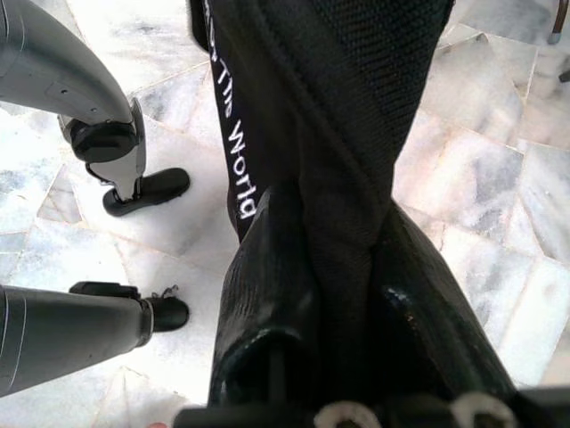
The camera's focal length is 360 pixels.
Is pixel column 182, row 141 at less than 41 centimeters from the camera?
no
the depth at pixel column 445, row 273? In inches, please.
2.5 inches
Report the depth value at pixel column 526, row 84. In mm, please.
983 millimeters
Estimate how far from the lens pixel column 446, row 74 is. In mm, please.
966 millimeters
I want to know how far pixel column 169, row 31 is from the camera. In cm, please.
90.4 centimeters
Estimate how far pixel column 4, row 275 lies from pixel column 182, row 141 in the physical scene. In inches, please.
18.0 inches
